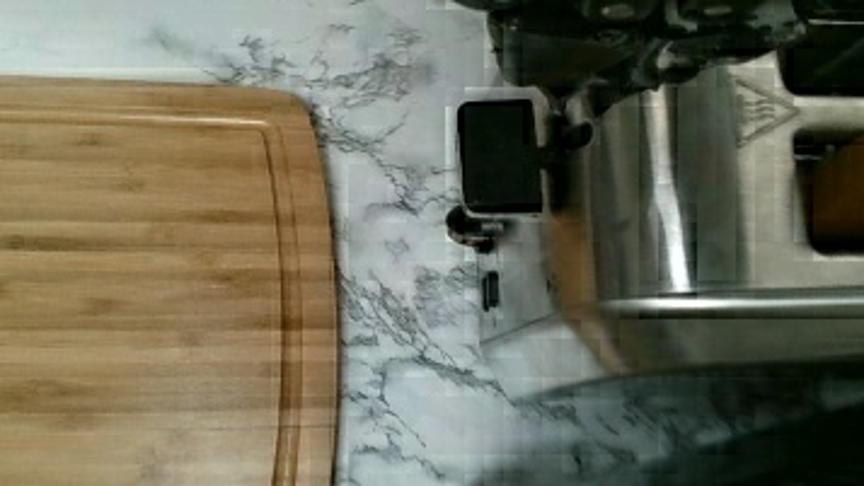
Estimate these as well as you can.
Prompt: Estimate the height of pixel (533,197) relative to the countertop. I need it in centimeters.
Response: 15.4

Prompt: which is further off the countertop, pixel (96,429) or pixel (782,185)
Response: pixel (782,185)

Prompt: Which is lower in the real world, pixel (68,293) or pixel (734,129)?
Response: pixel (68,293)

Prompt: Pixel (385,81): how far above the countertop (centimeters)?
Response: 0.0

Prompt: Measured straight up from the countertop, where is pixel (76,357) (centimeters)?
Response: 1.8

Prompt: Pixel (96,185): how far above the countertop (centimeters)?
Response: 1.8

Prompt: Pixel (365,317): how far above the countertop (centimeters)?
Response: 0.0

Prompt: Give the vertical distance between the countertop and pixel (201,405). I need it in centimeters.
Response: 1.7

